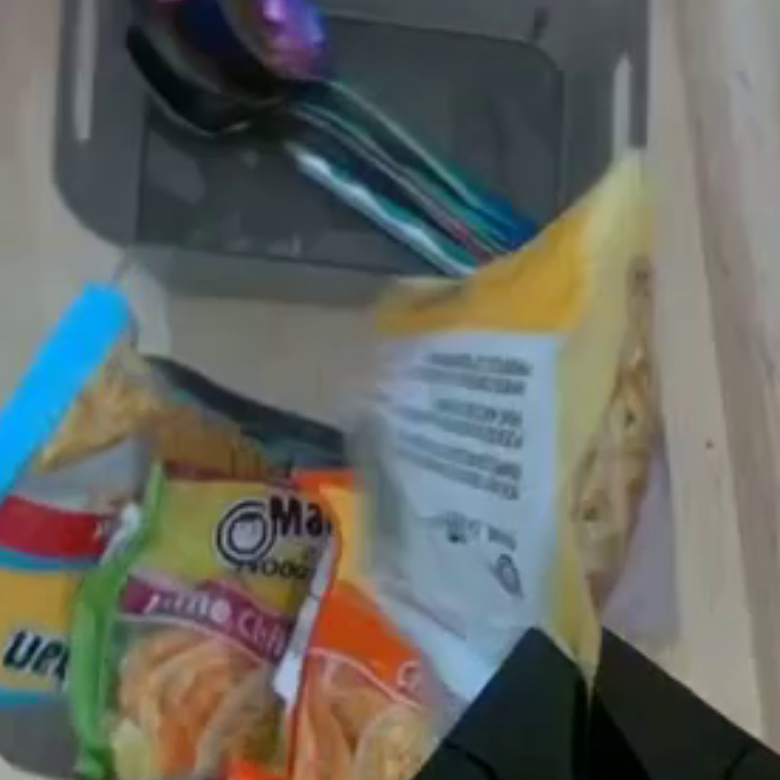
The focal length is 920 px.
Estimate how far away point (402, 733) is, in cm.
28.8
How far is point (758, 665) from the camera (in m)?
0.41
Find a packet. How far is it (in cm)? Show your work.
Position in the image: (193, 597)
Endpoints: (77, 617), (275, 666)
Span in the image = √((275 - 77)² + (666 - 617)²) = 204 px
Real span ≈ 5.8 cm
Distance from the camera = focal length × real span / span in the image = 920 × 5.8 / 204 = 26.2 cm
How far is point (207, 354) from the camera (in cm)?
36.6
